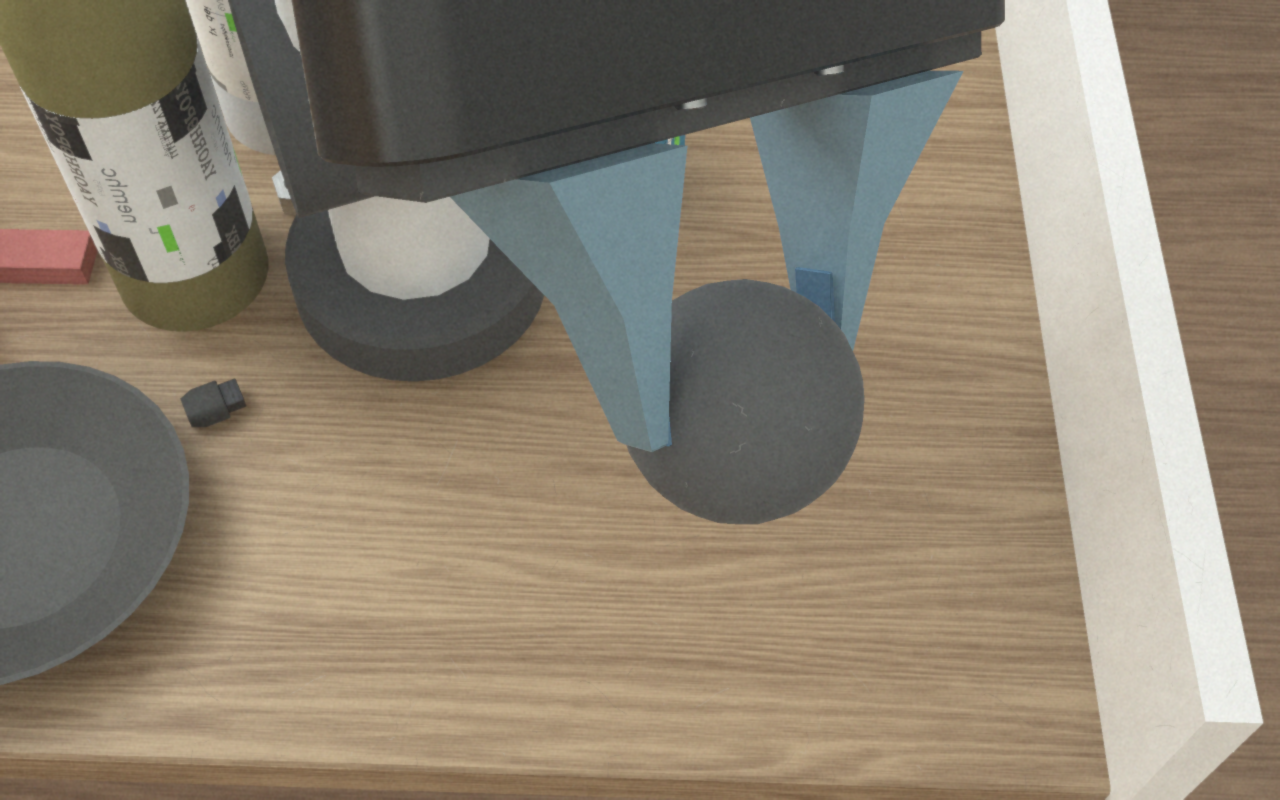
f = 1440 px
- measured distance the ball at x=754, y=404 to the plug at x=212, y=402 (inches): 20
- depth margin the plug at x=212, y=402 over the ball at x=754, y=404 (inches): 18
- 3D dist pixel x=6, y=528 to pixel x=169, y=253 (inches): 6
